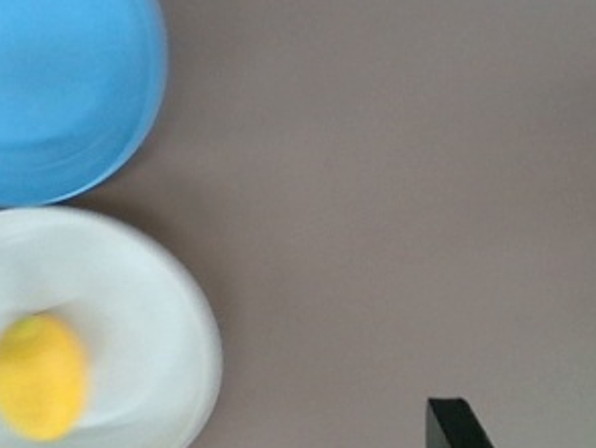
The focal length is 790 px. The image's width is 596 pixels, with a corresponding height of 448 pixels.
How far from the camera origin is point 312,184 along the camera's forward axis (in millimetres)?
521

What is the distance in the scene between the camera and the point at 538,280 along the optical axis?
0.553 meters

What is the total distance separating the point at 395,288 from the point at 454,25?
0.183 meters

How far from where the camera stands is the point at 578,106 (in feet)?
1.650

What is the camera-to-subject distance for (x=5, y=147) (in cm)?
49.7

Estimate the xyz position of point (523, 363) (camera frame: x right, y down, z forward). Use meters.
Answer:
(0.158, 0.096, 0.581)

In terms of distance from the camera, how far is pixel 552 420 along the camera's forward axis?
60.2 cm

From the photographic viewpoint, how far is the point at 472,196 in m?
0.527

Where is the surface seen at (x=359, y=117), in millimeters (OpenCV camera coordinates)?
(38, -69, 502)

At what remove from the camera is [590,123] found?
0.508 metres

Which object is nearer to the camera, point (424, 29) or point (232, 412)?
point (424, 29)

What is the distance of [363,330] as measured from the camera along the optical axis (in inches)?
22.36

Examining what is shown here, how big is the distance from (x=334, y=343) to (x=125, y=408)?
15.6cm

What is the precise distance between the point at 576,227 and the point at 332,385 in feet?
0.664

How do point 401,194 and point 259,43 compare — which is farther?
point 401,194

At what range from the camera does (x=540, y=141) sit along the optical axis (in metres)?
0.512

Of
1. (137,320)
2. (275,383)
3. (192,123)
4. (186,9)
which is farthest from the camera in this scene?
(275,383)

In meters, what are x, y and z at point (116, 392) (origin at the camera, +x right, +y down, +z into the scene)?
(-0.129, 0.118, 0.568)

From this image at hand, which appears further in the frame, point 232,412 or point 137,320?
point 232,412

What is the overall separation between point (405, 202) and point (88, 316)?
22.9 centimetres

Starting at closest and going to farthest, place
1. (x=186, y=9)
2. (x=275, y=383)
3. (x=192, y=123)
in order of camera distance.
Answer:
(x=186, y=9), (x=192, y=123), (x=275, y=383)

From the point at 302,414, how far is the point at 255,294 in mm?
104

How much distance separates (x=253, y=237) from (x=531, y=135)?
19.3cm
